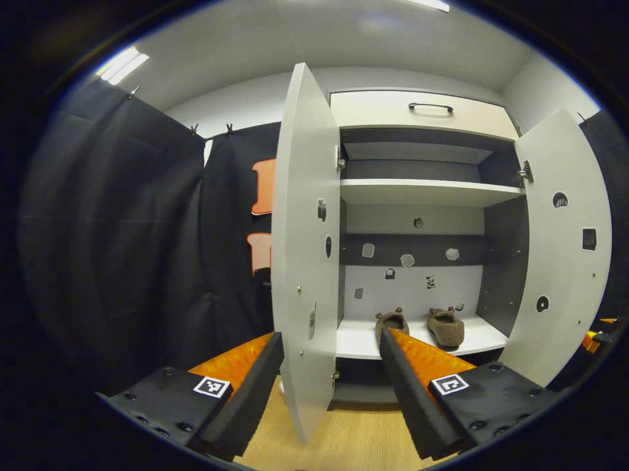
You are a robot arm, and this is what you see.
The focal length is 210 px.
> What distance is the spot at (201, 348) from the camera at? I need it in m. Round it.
approx. 0.75 m
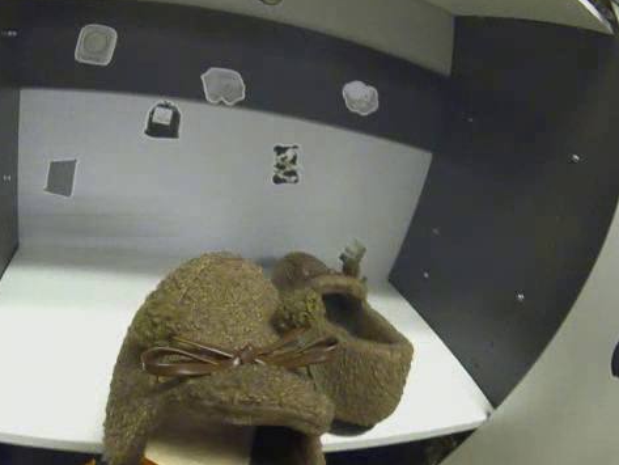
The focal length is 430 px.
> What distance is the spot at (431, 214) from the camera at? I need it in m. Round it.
approx. 0.59 m
